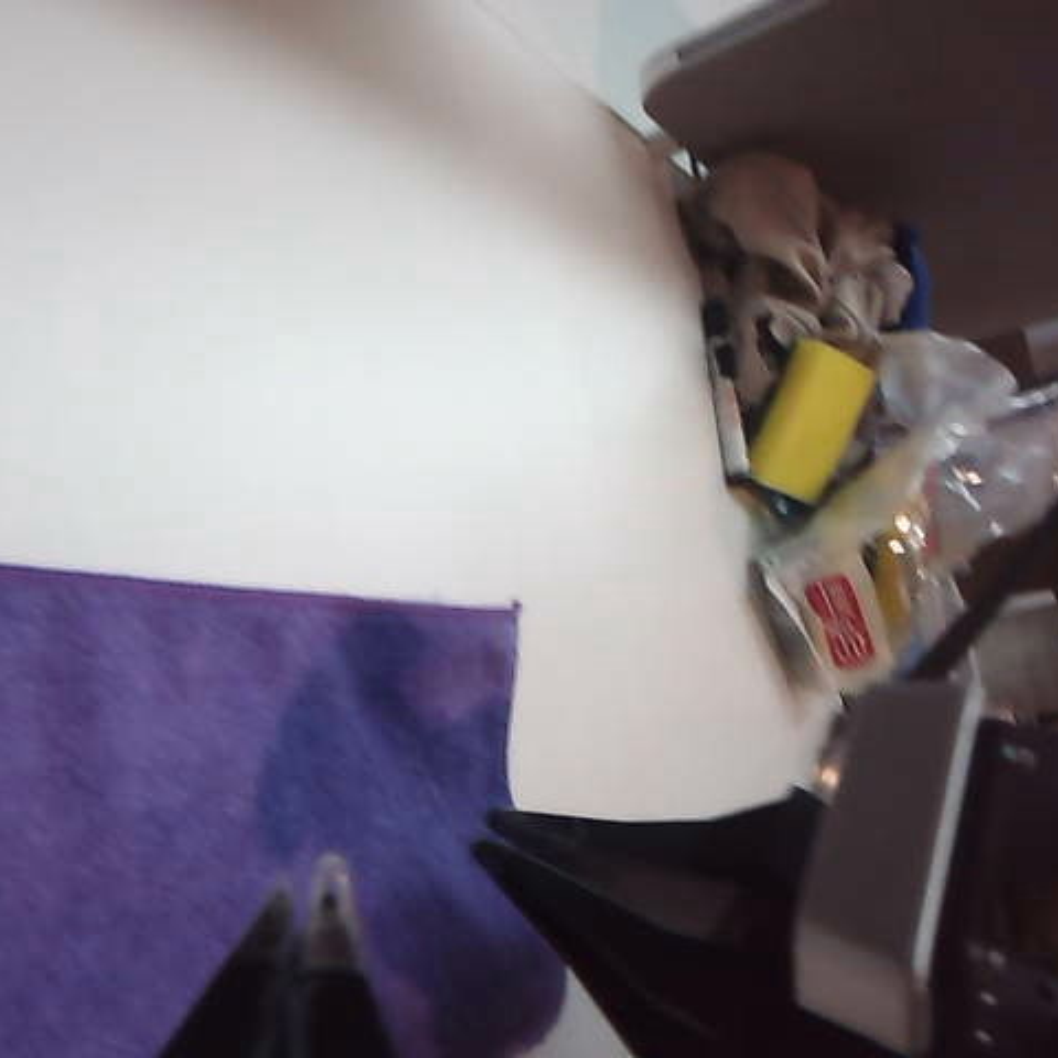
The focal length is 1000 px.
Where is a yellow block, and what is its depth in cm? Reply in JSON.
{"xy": [825, 391], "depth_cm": 67.9}
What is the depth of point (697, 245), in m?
0.736
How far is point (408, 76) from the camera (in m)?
0.439
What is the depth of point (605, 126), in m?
0.640
